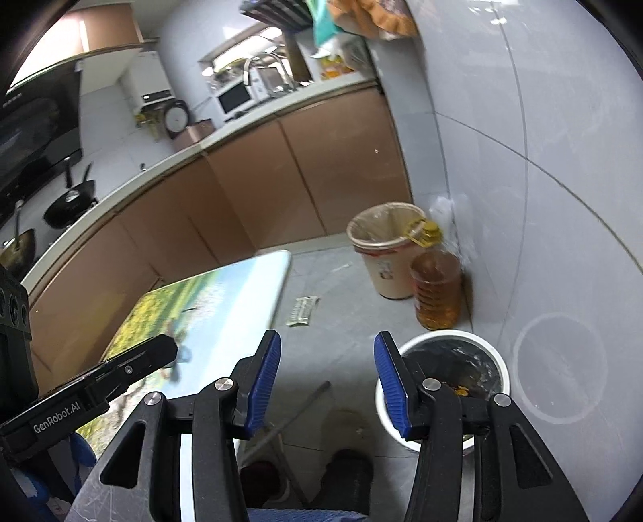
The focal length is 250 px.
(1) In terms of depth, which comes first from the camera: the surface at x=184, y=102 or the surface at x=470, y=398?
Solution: the surface at x=470, y=398
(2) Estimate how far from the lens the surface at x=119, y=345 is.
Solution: roughly 47.5 cm
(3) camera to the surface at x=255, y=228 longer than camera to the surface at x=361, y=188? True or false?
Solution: true
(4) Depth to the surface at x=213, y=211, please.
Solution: roughly 110.6 cm
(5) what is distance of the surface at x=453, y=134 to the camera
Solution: roughly 49.4 cm
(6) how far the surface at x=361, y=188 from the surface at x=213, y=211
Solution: roughly 72.2 cm
